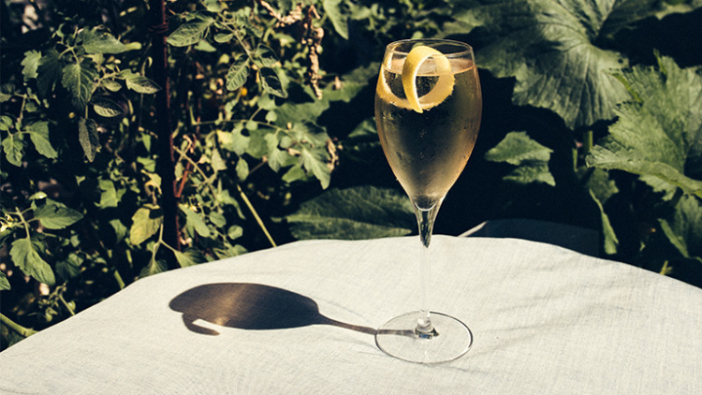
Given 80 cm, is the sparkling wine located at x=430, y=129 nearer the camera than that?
Yes
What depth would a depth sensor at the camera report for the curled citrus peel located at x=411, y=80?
About 65.1 cm
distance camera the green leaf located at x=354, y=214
About 107.1 cm
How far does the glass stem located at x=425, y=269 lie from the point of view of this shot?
About 70.4 cm
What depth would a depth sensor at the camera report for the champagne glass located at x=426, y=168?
About 67.4 cm
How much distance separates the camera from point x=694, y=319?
About 69.1 cm
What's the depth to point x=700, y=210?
About 93.1 cm
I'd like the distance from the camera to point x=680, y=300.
About 70.9 cm
